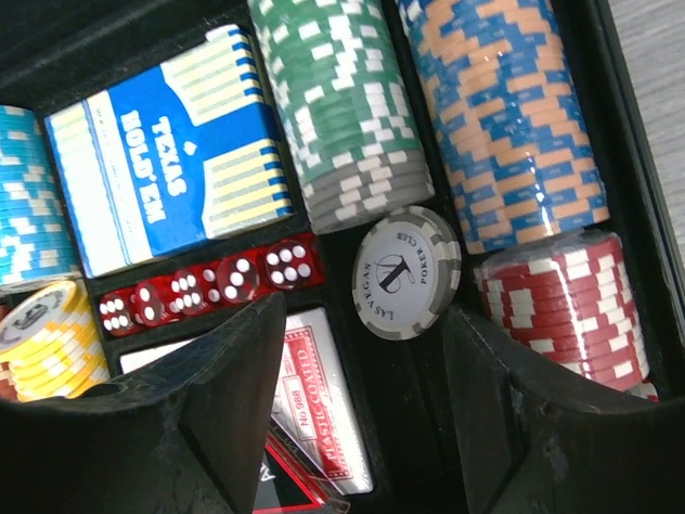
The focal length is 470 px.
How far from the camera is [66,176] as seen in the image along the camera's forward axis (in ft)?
0.611

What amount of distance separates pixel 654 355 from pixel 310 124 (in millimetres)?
115

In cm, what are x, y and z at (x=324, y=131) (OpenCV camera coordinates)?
(-0.5, -3.5, 13.0)

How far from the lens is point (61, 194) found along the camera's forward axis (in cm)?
19.3

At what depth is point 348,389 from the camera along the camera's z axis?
0.161 m

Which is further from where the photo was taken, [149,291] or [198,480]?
[149,291]

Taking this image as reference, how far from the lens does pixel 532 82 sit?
0.112m

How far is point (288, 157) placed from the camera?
0.527 ft

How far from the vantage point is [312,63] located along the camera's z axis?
12.9 centimetres

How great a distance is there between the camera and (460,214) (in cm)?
13.0

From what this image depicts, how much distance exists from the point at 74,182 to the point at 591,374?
0.189 m

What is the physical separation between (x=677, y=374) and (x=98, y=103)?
0.210 metres

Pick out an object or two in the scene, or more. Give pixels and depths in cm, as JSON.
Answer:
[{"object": "grey-and-white chip", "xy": [405, 272], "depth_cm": 13.3}, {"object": "blue card deck", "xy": [168, 158], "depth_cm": 17.0}, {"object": "red deck", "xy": [325, 402], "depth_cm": 16.0}]

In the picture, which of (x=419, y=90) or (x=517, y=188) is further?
(x=419, y=90)

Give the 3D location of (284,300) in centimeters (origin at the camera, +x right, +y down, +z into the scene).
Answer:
(-1.9, 1.5, 16.0)

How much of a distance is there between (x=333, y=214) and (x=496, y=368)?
6.4 centimetres

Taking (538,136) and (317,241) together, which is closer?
(538,136)

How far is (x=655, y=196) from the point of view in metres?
0.115
